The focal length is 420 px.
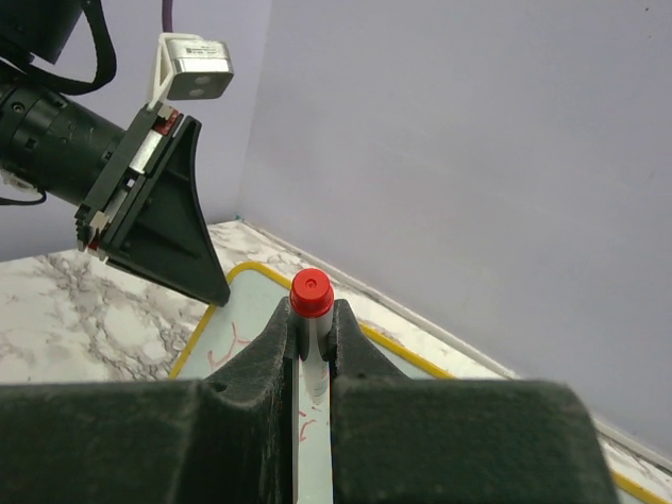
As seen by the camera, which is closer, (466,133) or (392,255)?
(466,133)

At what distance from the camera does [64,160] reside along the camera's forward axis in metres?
0.237

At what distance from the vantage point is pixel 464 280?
0.659 metres

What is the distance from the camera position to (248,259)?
2.365ft

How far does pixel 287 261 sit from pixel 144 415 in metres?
0.732

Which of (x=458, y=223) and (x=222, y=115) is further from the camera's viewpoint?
(x=222, y=115)

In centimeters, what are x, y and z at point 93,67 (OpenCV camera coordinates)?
(-33.0, -25.1, 56.2)

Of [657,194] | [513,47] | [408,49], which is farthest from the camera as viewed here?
[408,49]

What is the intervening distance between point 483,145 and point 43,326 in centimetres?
60.7

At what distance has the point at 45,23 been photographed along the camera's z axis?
22.3 centimetres

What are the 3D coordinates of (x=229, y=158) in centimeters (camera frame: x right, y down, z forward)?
(-21.4, -18.6, 83.5)

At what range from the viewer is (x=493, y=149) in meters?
0.600

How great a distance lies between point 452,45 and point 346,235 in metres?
0.351

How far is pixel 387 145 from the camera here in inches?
27.17

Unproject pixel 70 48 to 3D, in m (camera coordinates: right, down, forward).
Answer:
(-0.341, -0.262, 0.532)

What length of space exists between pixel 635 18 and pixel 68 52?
69.8 centimetres

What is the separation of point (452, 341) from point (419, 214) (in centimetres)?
21.2

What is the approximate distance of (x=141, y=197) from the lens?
0.800 ft

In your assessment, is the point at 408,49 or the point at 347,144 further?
the point at 347,144

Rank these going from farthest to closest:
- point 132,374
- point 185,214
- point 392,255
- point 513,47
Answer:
point 392,255 → point 513,47 → point 132,374 → point 185,214

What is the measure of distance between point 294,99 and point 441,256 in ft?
1.303

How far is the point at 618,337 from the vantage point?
0.554 m

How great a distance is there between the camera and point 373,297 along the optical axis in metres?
0.742
